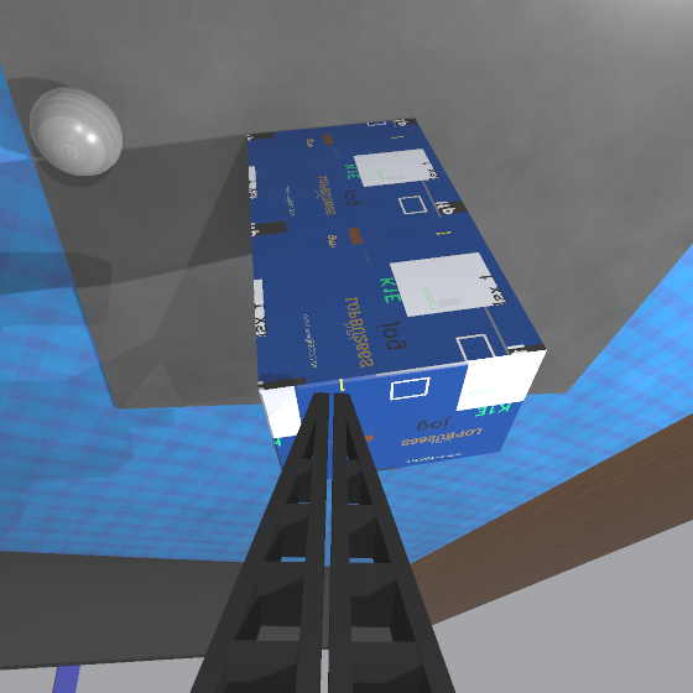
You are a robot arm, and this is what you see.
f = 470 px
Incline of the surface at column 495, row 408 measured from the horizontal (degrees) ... 0
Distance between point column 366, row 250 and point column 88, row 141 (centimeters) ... 12.6
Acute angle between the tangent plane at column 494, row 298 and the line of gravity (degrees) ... 0
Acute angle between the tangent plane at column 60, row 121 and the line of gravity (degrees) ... 51
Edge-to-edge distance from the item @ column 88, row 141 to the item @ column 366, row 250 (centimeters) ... 5.5
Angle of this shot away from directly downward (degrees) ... 50
